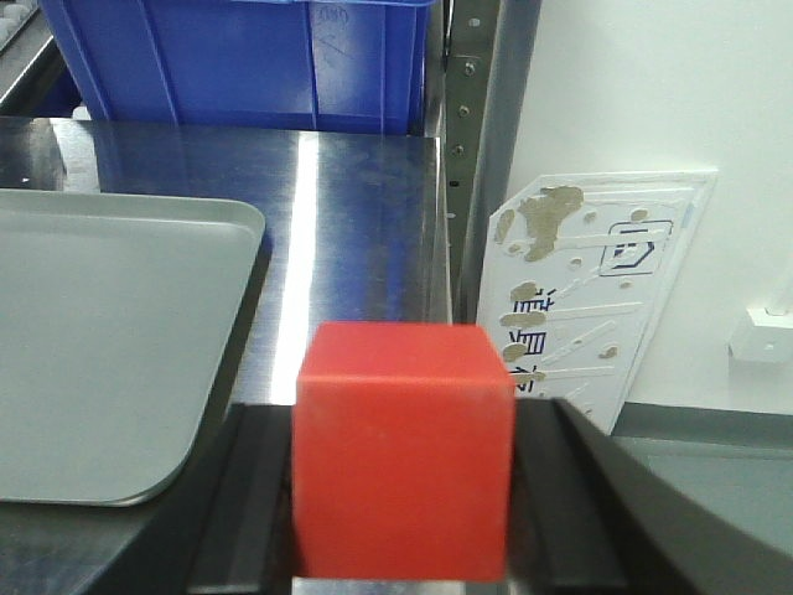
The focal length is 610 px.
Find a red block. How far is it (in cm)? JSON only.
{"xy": [405, 405], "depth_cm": 8.8}
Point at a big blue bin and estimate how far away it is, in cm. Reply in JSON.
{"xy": [299, 65], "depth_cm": 53.5}
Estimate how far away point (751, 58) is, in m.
0.732
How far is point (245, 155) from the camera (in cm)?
53.7
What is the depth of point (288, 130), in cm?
57.2
